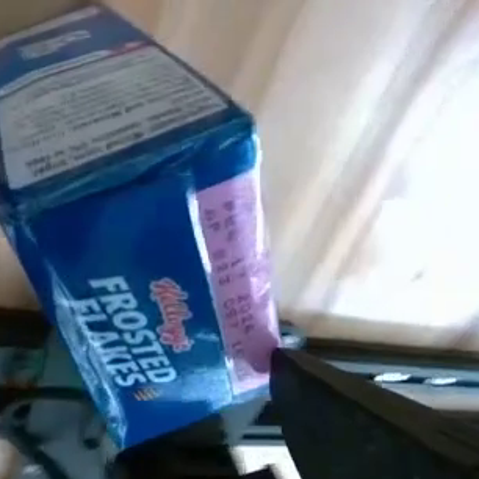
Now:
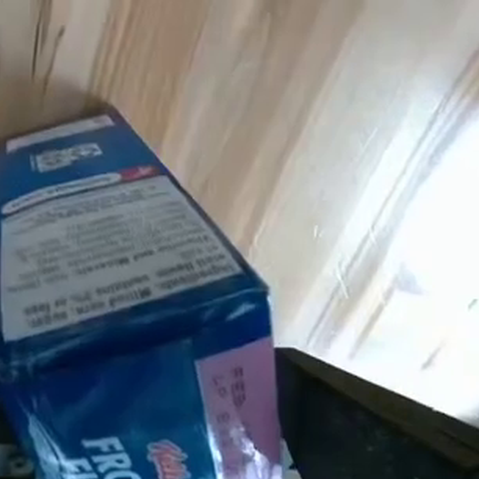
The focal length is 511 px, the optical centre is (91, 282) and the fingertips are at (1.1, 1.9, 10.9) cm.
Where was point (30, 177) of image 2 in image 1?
[21, 65]
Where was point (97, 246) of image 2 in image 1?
[91, 106]
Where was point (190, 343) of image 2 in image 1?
[184, 176]
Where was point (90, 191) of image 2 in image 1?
[80, 67]
